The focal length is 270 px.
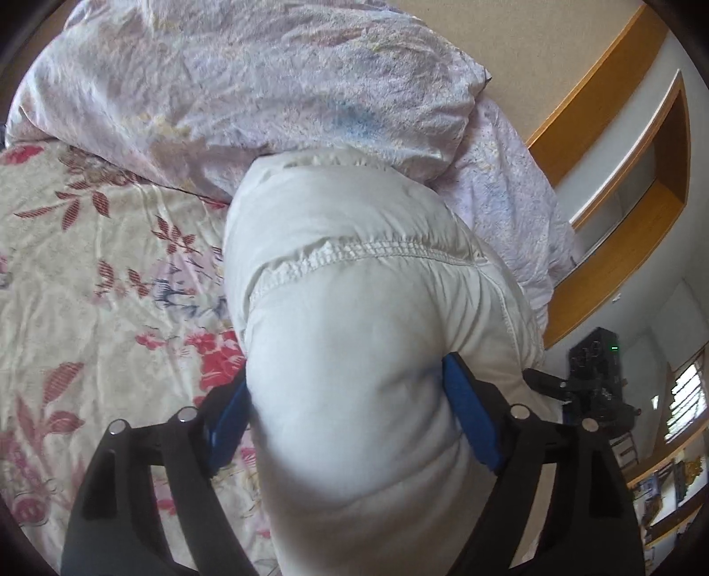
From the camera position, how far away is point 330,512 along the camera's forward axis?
6.8 centimetres

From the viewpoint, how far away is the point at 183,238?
0.638ft

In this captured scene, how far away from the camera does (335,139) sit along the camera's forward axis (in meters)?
0.25

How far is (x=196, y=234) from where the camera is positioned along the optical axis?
207 mm

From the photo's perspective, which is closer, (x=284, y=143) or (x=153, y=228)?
(x=153, y=228)

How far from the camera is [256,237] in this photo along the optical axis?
12.5 cm

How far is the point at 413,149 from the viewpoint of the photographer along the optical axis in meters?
0.29

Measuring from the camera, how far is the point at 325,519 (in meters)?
0.07

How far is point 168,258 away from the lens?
0.577 feet

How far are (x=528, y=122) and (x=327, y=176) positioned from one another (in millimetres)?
551

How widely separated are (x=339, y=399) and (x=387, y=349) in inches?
0.97

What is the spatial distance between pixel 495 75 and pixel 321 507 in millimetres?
604

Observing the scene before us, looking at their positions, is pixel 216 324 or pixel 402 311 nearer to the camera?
pixel 402 311

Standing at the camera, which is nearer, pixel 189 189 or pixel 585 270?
pixel 189 189

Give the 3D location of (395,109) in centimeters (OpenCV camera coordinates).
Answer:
(4.6, -19.9, 25.2)

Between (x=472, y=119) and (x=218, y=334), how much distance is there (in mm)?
431

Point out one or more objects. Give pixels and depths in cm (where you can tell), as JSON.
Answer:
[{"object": "white padded jacket", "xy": [355, 310], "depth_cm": 10.0}, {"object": "wooden-framed wall panel", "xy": [621, 186]}, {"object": "pale lilac duvet", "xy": [266, 80], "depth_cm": 20.2}, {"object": "flowered bed sheet", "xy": [89, 266]}]

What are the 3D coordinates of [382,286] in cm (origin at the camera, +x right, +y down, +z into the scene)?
(1.1, -0.1, 10.8)
